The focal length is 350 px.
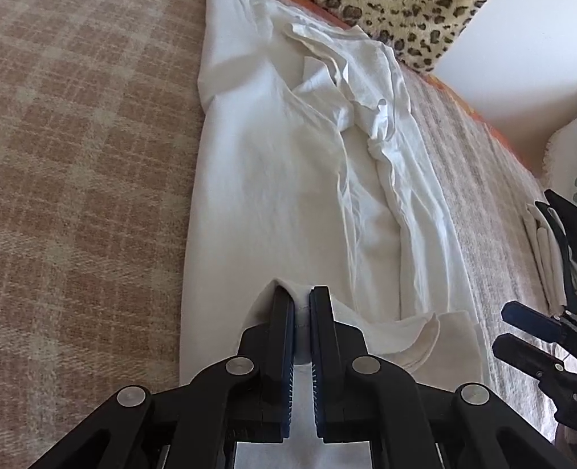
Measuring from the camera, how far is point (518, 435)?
51 mm

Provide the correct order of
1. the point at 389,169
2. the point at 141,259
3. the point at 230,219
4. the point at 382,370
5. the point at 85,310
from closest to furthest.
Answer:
the point at 382,370 → the point at 85,310 → the point at 141,259 → the point at 230,219 → the point at 389,169

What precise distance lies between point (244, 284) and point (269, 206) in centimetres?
4.6

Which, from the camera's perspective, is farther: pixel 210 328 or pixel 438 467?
pixel 210 328

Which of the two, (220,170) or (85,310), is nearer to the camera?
(85,310)

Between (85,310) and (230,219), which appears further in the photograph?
(230,219)

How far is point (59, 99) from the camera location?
0.472ft

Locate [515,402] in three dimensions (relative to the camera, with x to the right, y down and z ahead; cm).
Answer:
(20.2, 15.8, 24.2)

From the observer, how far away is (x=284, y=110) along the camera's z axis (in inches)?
8.62

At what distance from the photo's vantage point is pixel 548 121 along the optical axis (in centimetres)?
71.1

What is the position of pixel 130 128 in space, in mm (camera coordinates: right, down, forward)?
(-83, -53, 163)

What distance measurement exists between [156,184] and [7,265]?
8.2 centimetres

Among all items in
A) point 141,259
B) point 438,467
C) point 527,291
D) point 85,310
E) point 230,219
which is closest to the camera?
point 438,467

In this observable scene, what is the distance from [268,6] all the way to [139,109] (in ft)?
0.620

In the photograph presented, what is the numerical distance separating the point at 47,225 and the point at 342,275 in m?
0.147

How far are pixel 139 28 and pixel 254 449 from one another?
0.255 meters

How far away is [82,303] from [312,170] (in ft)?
0.478

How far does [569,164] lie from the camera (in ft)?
2.215

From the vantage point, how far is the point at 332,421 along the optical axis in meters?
0.067

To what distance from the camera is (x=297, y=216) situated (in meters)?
0.187

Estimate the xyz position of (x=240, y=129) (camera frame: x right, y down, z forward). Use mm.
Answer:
(-27, -57, 184)

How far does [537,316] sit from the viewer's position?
21.8 cm

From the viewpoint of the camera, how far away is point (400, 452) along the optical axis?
0.052 meters
